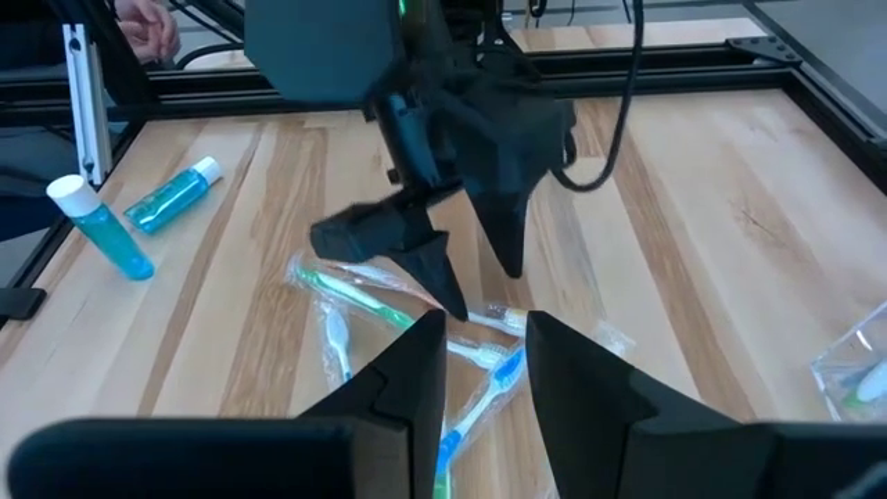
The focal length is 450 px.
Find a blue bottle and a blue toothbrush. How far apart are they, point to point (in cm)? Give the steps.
Blue bottle: pixel (69, 191), depth ~ 29.9 cm
Blue toothbrush: pixel (506, 374), depth ~ 29.4 cm
Difference across the image ~ 31.7 cm
Depth difference = 29.9 - 29.4 = 0.5 cm
Straight-line distance = sqrt(difference across the image**2 + depth difference**2) = sqrt(31.7**2 + 0.5**2) = 31.7 cm
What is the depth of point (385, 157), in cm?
44.9
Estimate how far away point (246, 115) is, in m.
0.51
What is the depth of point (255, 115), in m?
0.51
